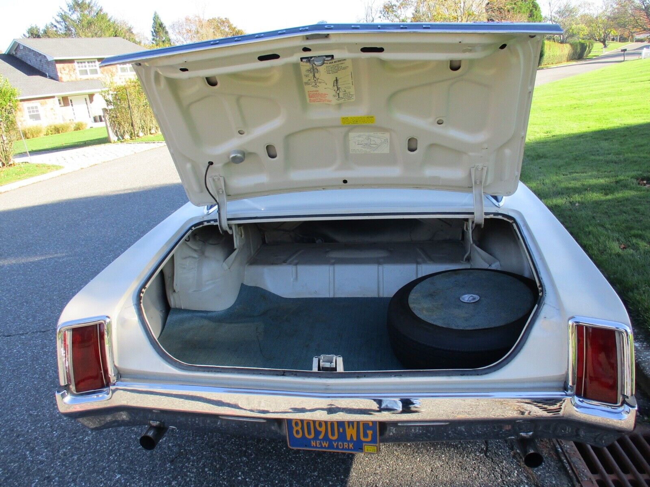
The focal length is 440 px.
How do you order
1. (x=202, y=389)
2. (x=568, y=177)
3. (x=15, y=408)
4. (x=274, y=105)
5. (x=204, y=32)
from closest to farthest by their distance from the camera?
1. (x=202, y=389)
2. (x=274, y=105)
3. (x=15, y=408)
4. (x=568, y=177)
5. (x=204, y=32)

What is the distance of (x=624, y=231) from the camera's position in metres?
3.75

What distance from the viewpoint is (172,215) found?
2.53 m

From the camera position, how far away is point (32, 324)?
3.48 metres

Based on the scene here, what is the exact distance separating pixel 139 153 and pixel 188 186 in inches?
483

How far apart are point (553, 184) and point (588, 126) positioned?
4.63 m

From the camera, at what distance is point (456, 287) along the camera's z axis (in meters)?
2.06

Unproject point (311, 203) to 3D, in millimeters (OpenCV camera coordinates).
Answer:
(-71, -209, 2289)

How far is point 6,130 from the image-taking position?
11.4 meters

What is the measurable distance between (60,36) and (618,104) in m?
59.3

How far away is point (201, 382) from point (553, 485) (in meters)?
1.50

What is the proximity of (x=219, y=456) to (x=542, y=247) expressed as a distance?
1.75m

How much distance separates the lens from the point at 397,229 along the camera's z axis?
3.05 m

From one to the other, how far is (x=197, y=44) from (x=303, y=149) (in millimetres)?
734

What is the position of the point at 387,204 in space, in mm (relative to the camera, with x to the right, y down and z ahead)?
(318, -199, 2223)

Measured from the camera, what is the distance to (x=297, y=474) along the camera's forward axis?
1962 mm

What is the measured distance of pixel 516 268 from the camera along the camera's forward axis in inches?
91.5

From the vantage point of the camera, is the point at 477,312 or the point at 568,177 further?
the point at 568,177

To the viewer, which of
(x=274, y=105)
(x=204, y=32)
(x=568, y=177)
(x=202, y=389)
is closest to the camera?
(x=202, y=389)

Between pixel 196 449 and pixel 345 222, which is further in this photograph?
pixel 345 222

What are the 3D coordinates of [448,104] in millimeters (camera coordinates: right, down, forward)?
(545, -611, 1930)

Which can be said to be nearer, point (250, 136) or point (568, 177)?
point (250, 136)

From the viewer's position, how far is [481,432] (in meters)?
1.50
